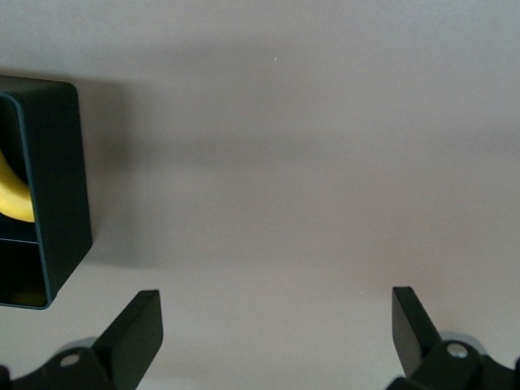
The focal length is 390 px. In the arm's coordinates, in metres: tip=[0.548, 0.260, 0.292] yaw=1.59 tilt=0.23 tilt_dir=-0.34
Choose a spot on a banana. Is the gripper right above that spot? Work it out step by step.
Banana: pixel (2, 190)
Spot straight below the gripper: (312, 120)
Error right in the picture ≈ -0.352 m
Error up in the picture ≈ -0.072 m
Picture right, in the arm's axes = (cos(yaw), sin(yaw)) = (cos(1.59), sin(1.59)) = (-0.019, 1.000)
Picture up, in the arm's axes = (-sin(yaw), cos(yaw)) = (-1.000, -0.019)
Move = error right × picture right + error up × picture up = -0.352 × (-0.019, 1.000) + (-0.072) × (-1.000, -0.019) = (0.079, -0.351) m
New position = tip + move = (0.548, 0.260) + (0.079, -0.351) = (0.627, -0.091) m
Length of the move = √(0.079² + (-0.351)²) = 0.360 m
Lined up (within 0.02 m)? 0.360 ≥ 0.02, so no
